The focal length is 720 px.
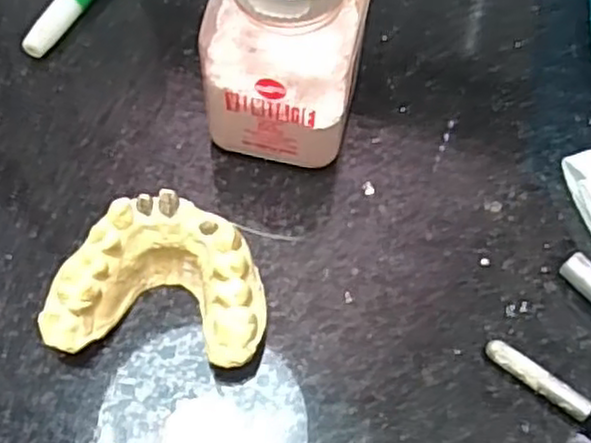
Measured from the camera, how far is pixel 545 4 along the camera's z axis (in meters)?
0.258

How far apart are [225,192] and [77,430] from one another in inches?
3.07

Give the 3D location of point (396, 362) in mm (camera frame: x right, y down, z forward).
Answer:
(27, 38, 194)

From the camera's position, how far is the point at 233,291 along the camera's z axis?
183mm

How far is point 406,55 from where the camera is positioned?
24.5 centimetres

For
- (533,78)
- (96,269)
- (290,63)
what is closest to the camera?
(96,269)

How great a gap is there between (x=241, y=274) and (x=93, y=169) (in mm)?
67

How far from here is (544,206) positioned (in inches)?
8.62

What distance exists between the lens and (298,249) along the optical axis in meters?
0.210

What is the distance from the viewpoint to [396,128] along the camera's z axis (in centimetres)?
23.1

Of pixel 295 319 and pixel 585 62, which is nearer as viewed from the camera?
pixel 295 319

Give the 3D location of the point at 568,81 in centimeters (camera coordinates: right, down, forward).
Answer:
(9.1, -4.7, 24.2)

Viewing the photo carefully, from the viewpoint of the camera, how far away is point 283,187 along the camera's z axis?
0.219 m

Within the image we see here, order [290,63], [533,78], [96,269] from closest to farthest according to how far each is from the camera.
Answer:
1. [96,269]
2. [290,63]
3. [533,78]

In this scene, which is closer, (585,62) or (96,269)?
(96,269)

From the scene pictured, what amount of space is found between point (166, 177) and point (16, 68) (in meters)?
0.067

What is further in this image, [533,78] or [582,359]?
[533,78]

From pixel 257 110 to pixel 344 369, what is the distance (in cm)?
7.4

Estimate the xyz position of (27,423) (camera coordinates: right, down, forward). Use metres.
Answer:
(-0.068, 0.051, 0.184)

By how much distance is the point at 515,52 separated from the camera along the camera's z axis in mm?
247

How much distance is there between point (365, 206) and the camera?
0.217 m

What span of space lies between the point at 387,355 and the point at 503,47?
0.391 feet

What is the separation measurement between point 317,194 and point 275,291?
0.111 ft
